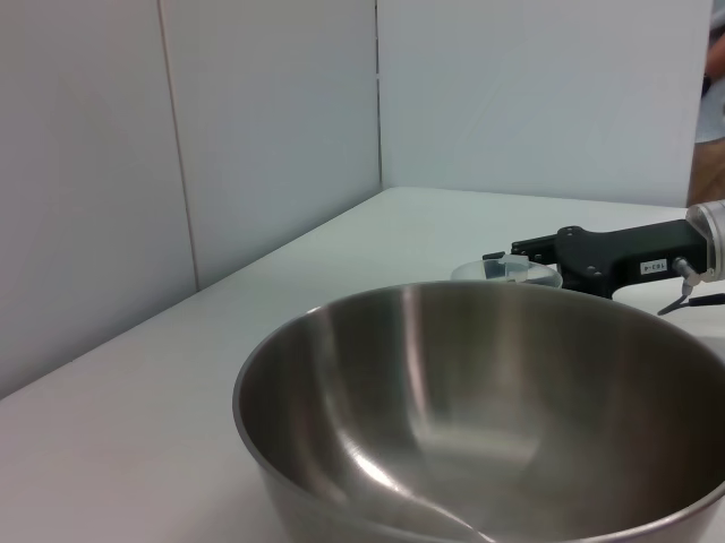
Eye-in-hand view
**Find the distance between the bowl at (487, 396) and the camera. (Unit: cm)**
41.2

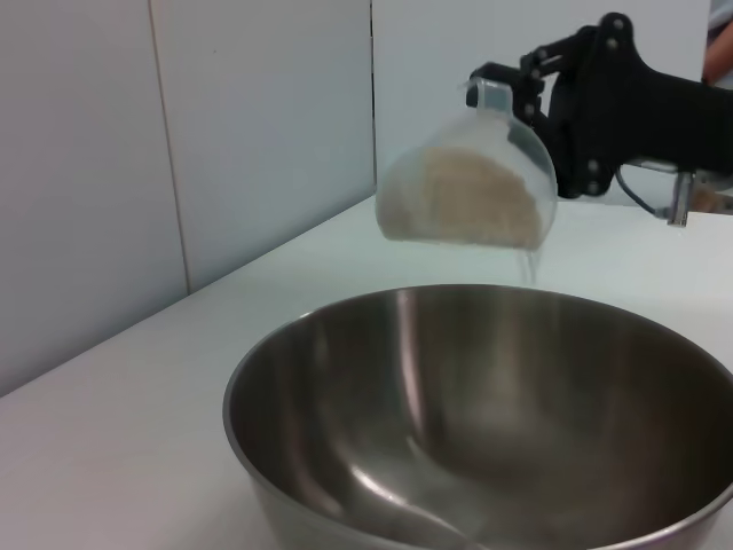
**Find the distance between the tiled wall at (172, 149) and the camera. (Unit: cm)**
61.8

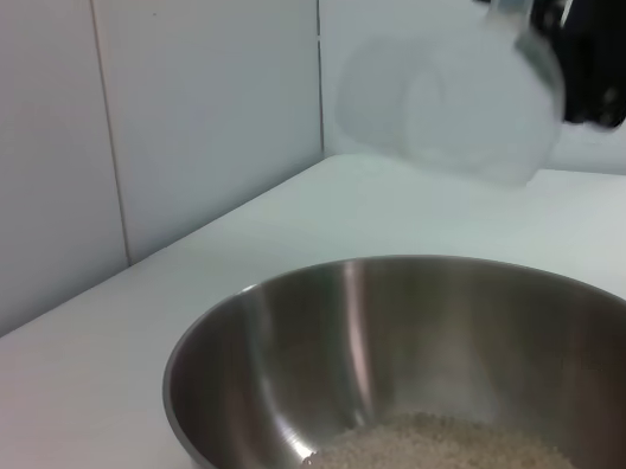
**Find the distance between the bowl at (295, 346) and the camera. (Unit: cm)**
38.8

